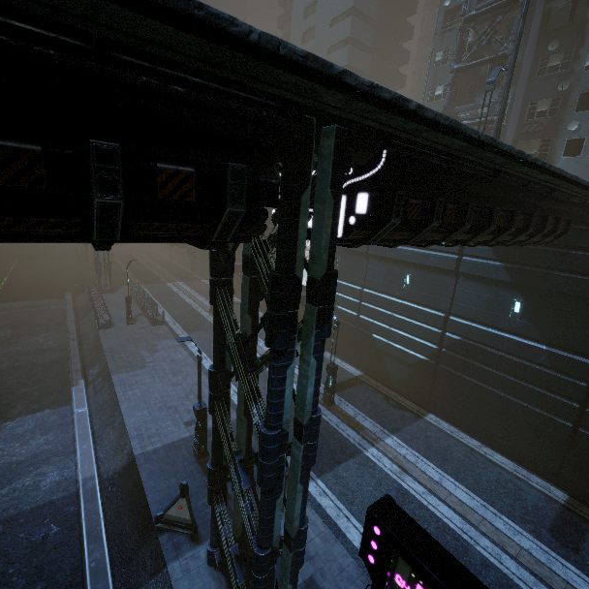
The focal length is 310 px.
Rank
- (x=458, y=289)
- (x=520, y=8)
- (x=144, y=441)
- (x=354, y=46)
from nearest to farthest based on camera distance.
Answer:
(x=144, y=441) < (x=458, y=289) < (x=520, y=8) < (x=354, y=46)

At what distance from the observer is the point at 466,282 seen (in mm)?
15900

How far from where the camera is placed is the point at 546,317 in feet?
43.9

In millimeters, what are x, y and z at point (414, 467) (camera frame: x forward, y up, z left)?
(13996, -7774, -5363)

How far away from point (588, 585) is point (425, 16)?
83.5m

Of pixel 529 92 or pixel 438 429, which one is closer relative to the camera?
pixel 438 429

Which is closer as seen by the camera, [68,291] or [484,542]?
[484,542]

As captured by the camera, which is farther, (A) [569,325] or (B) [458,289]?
(B) [458,289]

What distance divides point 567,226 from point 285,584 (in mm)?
14838

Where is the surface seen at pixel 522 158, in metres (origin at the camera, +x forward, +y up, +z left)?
(5.97, 2.60, -4.36)

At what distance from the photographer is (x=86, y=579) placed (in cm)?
920

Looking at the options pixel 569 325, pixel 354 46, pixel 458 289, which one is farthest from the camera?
pixel 354 46

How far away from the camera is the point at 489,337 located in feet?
49.4

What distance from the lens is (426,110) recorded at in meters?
3.99

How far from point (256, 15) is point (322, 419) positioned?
324 feet

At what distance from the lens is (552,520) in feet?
39.5

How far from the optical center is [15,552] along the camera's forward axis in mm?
10358

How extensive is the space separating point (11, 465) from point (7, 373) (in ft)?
31.3

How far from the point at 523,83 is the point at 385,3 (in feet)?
93.5

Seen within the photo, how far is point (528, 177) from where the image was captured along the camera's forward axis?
28.9 ft

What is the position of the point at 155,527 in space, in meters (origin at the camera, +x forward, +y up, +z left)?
(10.50, -7.92, 4.73)

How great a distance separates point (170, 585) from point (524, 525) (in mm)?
12536

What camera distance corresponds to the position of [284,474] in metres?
6.28
